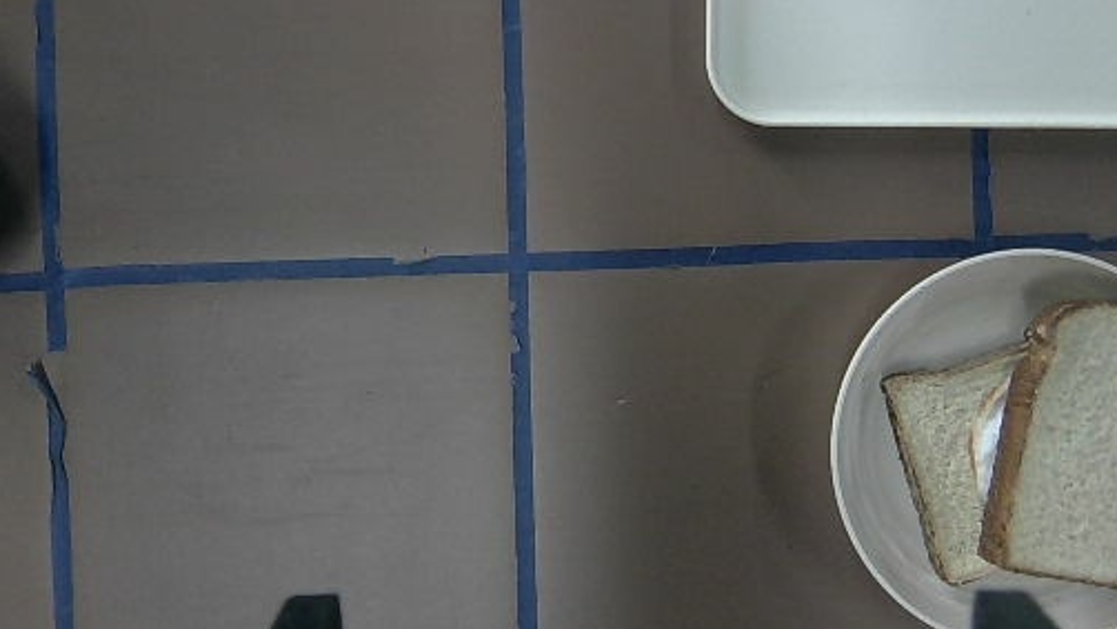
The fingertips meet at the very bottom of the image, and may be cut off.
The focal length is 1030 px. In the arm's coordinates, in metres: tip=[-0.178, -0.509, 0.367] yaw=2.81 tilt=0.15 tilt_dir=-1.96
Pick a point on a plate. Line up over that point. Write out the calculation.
Plate: at (973, 307)
Where the gripper would land: (593, 389)
Offset right in the picture ≈ 0.194 m
Offset up in the picture ≈ 0.039 m
Picture right, in the arm's axes = (cos(yaw), sin(yaw)) = (cos(2.81), sin(2.81)) = (-0.946, 0.326)
Picture up, in the arm's axes = (-sin(yaw), cos(yaw)) = (-0.326, -0.946)
Move = offset right × picture right + offset up × picture up = 0.194 × (-0.946, 0.326) + 0.039 × (-0.326, -0.946) = (-0.196, 0.026) m
New position = tip + move = (-0.178, -0.509) + (-0.196, 0.026) = (-0.374, -0.483) m
Length of the move = √((-0.196)² + 0.026²) = 0.198 m
Lined up to begin with (within 0.02 m)? 0.198 ≥ 0.02, so no
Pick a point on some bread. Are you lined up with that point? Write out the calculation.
Bread: at (1102, 425)
Where the gripper would land: (593, 389)
Offset right in the picture ≈ 0.237 m
Offset up in the picture ≈ -0.017 m
Picture right, in the arm's axes = (cos(yaw), sin(yaw)) = (cos(2.81), sin(2.81)) = (-0.946, 0.326)
Picture up, in the arm's axes = (-sin(yaw), cos(yaw)) = (-0.326, -0.946)
Move = offset right × picture right + offset up × picture up = 0.237 × (-0.946, 0.326) + (-0.017) × (-0.326, -0.946) = (-0.219, 0.093) m
New position = tip + move = (-0.178, -0.509) + (-0.219, 0.093) = (-0.397, -0.416) m
Length of the move = √((-0.219)² + 0.093²) = 0.238 m
Lined up (within 0.02 m)? 0.238 ≥ 0.02, so no
